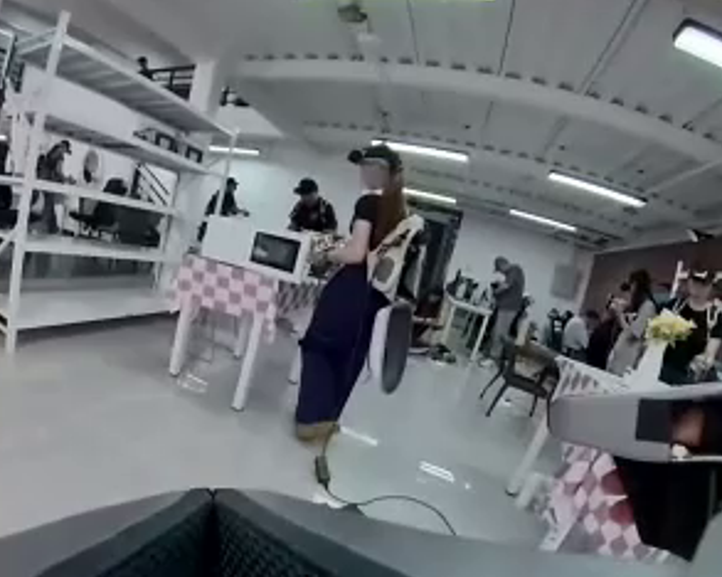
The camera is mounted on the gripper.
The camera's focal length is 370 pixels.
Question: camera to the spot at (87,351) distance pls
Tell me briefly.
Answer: Looks like 1.87 meters.

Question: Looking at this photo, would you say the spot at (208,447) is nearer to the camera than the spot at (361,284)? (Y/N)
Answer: Y

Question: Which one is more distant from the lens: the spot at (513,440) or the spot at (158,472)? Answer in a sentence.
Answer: It would be the spot at (513,440).

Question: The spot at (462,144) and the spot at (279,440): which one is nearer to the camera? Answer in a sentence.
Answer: That would be the spot at (279,440).

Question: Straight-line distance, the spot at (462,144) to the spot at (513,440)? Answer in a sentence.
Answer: I'd say 3.91 meters.

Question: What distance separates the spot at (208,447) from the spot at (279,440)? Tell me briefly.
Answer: 0.42 meters or so.

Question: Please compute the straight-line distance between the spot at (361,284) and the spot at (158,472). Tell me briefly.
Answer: Estimated: 1.24 meters.

